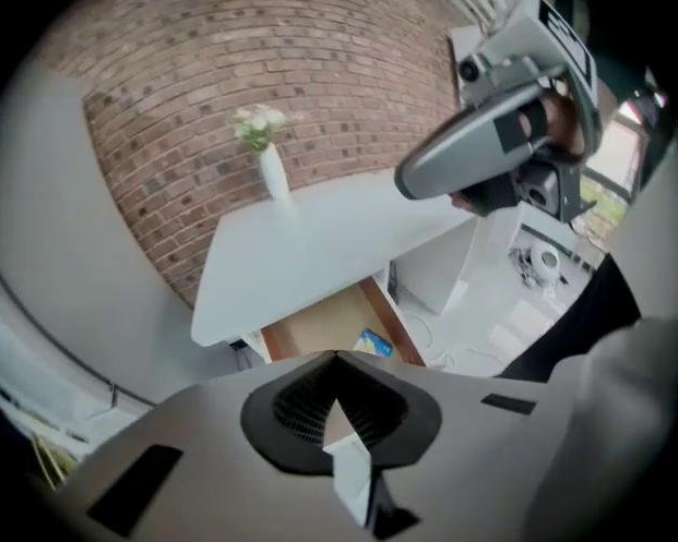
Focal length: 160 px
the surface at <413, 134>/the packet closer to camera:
The packet
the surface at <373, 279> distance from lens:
0.391 m
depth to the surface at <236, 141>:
0.461 m
